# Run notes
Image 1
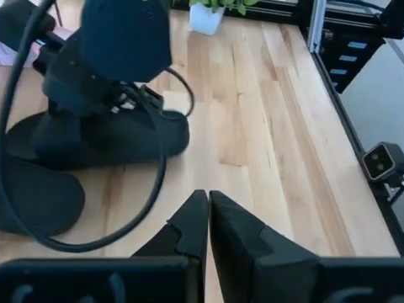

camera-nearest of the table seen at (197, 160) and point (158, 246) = point (158, 246)
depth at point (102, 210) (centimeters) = 32.6
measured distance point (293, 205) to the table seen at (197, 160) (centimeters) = 14.5
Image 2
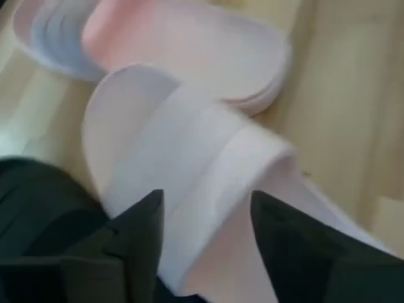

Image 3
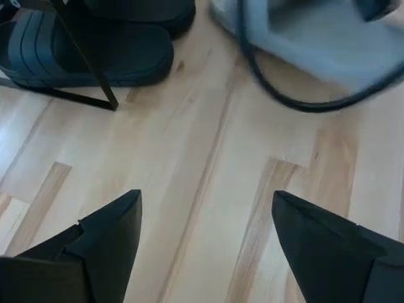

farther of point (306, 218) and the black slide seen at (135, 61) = black slide seen at (135, 61)
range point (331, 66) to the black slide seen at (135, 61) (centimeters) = 21.0
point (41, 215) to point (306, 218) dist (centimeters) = 27.6
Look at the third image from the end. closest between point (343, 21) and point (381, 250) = point (381, 250)
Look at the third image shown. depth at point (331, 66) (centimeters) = 27.7
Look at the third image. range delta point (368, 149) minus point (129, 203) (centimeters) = 20.3
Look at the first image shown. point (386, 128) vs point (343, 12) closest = point (343, 12)
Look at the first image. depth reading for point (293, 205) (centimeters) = 38.3
